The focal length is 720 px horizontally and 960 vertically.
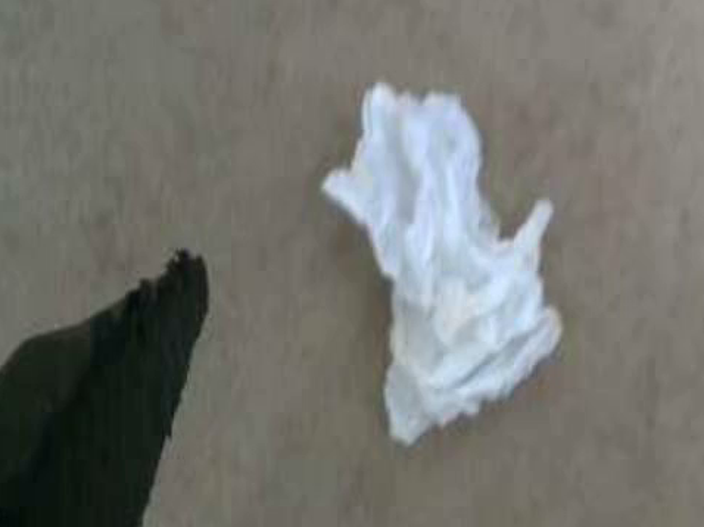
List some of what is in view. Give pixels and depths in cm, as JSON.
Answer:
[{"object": "crumpled tissue", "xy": [448, 261], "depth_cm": 29.7}]

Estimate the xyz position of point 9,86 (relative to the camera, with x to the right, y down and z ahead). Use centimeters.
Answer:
(-13.1, -5.2, 29.8)

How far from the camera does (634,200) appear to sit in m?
0.340

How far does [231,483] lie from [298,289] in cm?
6.4

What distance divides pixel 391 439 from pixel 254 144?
4.34 inches

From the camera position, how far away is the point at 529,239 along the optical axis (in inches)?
12.56

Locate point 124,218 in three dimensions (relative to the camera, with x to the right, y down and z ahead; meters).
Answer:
(-0.088, -0.014, 0.297)

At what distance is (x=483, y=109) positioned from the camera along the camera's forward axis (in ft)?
1.092

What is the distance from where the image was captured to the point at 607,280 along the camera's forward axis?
331mm

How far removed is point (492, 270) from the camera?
0.305m

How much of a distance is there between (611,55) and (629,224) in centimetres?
6.7

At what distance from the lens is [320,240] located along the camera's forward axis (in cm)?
30.9

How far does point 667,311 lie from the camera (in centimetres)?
33.4

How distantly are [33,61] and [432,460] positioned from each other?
20.1 centimetres

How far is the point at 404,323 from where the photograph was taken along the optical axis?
29.4cm
